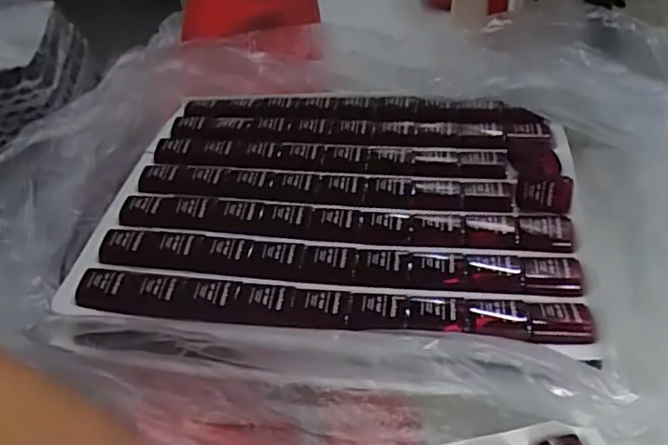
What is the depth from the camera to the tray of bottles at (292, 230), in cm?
49.2
